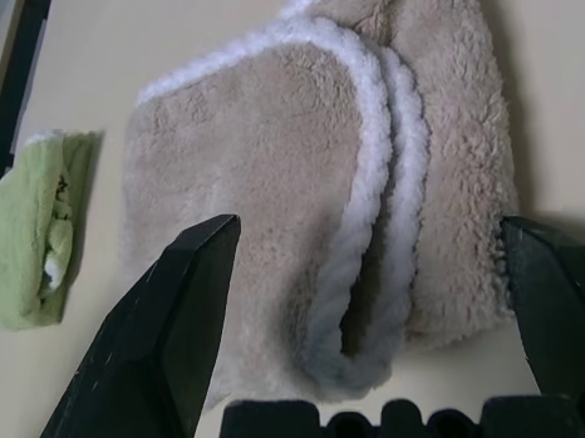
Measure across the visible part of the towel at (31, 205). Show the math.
Physical size ≈ 13.4 cm
Edge pixels: (9, 329), (45, 133)
Size in pixels = √((45 - 9)² + (329 - 133)²) = 199 px
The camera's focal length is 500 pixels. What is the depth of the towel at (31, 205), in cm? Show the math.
Distance = focal length · physical size / size in pixels = 500 · 13.4 / 199 = 33.7 cm
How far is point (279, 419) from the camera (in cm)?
6.5
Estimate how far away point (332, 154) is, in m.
0.132
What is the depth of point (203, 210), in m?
0.161
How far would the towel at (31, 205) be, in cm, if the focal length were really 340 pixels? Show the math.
Distance = focal length · physical size / size in pixels = 340 · 13.4 / 199 = 22.9 cm
